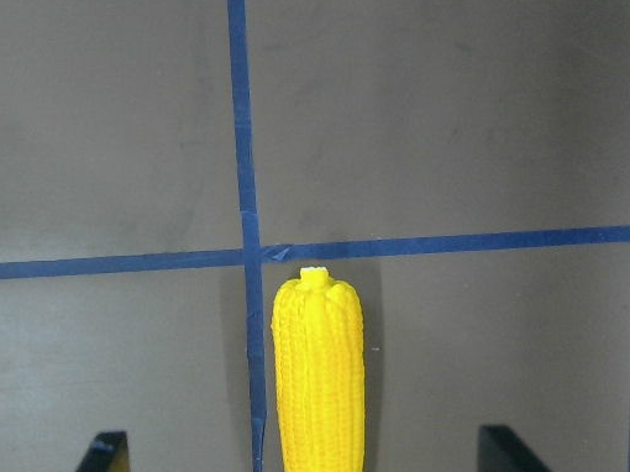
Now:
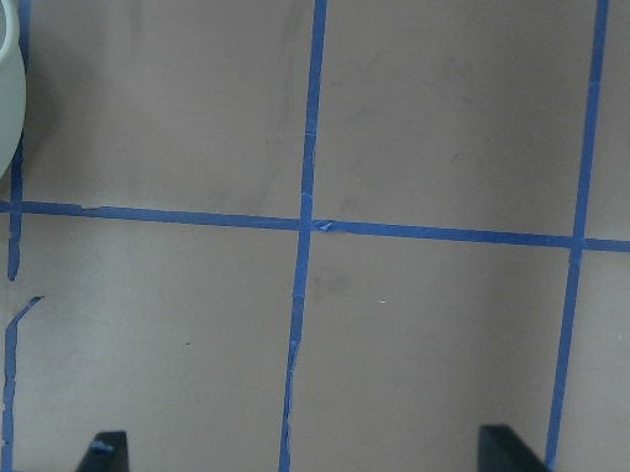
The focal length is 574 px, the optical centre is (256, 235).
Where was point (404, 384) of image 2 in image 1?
[420, 458]
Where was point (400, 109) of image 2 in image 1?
[368, 73]
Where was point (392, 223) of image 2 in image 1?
[375, 237]
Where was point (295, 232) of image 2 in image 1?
[240, 268]
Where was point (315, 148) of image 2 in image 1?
[252, 145]
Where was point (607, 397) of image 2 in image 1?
out of view
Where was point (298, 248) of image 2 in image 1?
[246, 290]
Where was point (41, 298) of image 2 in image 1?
out of view
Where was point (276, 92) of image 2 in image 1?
[184, 71]
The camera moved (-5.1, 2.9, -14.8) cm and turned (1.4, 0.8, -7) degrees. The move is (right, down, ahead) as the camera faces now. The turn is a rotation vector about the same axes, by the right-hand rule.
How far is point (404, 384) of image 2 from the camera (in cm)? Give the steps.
In image 1: (420, 458)
Lens distortion: small
Without the rotation = (420, 458) rotated by (-1.4, -0.8, 7) degrees = (384, 491)
Shift in y = 491 − 384 = 107 px
Pixels from centre = 491 − 235 = 256 px
Depth = (focal length × move down − pixels from centre × move ahead) / shift = (574 × 2.9 − 256 × (-14.8)) / 107 = (1664.6 − (-3788.8)) / 107 = 5453.4 / 107 = 51.0 cm
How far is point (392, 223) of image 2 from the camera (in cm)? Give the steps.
In image 1: (375, 237)
Lens distortion: small
Without the rotation = (375, 237) rotated by (-1.4, -0.8, 7) degrees = (365, 265)
Shift in y = 265 − 223 = 42 px
Pixels from centre = 265 − 235 = 30 px
Depth = (focal length × move down − pixels from centre × move ahead) / shift = (574 × 2.9 − 30 × (-14.8)) / 42 = (1664.6 − (-444)) / 42 = 2108.6 / 42 = 50.2 cm
